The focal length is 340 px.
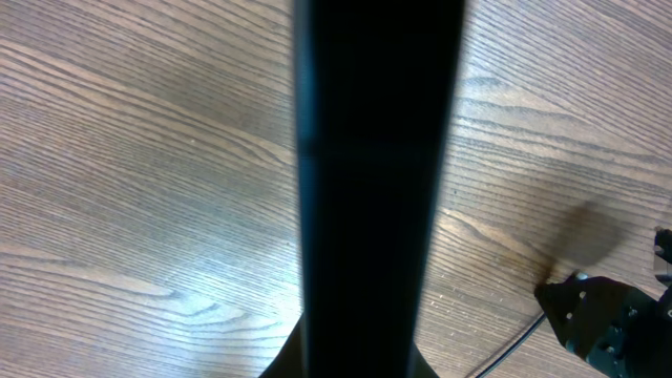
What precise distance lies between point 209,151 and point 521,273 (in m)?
0.319

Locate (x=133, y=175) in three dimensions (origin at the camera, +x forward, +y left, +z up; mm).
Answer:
(283, 170, 12)

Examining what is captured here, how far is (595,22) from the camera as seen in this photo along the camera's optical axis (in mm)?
283

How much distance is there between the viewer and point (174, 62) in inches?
10.35

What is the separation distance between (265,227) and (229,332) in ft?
0.379

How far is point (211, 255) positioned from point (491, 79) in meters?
0.289

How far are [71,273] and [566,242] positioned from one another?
46.6cm

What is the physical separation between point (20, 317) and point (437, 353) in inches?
15.79

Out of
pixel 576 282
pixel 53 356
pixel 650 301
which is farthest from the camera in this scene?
pixel 53 356

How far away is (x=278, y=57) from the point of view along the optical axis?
269 mm

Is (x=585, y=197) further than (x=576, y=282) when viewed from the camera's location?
Yes

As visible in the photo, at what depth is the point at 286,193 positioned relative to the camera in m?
0.298

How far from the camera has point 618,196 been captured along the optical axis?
328 millimetres

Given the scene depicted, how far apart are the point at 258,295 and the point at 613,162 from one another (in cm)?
35.7

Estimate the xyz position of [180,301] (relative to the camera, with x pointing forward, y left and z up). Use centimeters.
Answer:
(31.7, 14.7, -10.5)

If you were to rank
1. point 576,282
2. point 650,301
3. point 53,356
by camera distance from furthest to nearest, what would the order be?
1. point 53,356
2. point 576,282
3. point 650,301

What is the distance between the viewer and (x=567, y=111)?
301mm

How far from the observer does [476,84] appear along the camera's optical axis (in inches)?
11.32

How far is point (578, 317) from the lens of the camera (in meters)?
0.269

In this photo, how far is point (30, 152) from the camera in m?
0.272

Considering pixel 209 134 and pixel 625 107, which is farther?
pixel 625 107

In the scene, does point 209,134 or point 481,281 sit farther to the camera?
point 481,281

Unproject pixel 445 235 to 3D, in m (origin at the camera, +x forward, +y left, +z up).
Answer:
(0.322, -0.102, -0.043)
